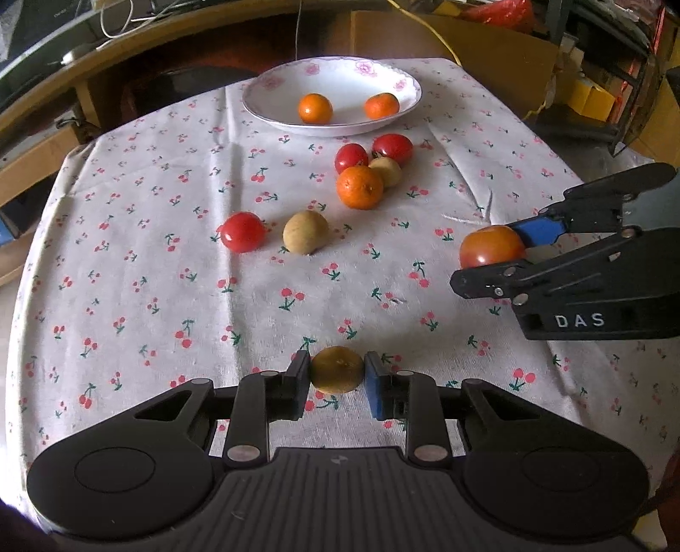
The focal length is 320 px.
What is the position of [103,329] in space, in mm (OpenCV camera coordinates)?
(-164, 31, 176)

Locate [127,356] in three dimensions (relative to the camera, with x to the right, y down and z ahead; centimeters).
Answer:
(-13.5, 4.5, 16.7)

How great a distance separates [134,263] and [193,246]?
0.052 metres

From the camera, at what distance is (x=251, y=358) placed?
0.170m

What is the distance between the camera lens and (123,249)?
0.693 ft

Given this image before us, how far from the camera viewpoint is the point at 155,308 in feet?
0.610

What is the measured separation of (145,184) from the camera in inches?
9.90

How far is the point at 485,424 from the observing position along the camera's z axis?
68 mm

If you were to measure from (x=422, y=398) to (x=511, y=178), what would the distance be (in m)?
0.244

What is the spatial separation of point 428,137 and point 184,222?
23.0 centimetres

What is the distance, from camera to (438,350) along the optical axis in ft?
0.559

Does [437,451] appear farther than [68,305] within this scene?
No

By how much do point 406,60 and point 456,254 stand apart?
1.177 ft

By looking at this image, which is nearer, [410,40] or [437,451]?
[437,451]

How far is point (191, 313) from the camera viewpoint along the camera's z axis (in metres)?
0.184

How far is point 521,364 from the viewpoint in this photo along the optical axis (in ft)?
0.531

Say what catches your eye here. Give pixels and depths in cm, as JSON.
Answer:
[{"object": "orange", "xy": [359, 187], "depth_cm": 20.7}, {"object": "tomato", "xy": [491, 246], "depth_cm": 16.5}, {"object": "cherry-print cloth", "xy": [169, 276], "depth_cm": 19.8}, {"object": "small brown fruit", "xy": [336, 368], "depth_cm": 13.5}, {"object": "white floral plate", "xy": [272, 91], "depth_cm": 30.0}]

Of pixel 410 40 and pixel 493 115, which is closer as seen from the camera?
pixel 493 115
